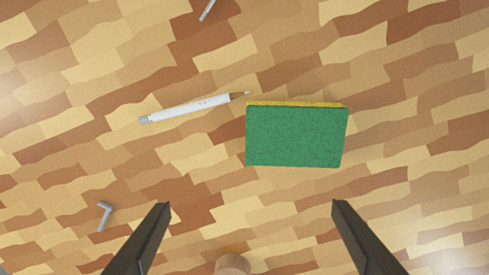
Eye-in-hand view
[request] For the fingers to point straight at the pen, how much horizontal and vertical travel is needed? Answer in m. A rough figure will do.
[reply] Move the gripper 0.06 metres left and 0.02 metres up.
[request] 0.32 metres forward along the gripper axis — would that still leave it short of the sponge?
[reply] No
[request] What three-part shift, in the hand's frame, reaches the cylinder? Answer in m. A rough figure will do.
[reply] It's 0.02 metres left, 0.19 metres down and 0.14 metres forward.
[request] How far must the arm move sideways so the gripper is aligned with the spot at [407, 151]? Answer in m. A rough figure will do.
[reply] From here, 0.18 metres right.
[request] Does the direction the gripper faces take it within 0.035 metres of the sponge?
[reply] No
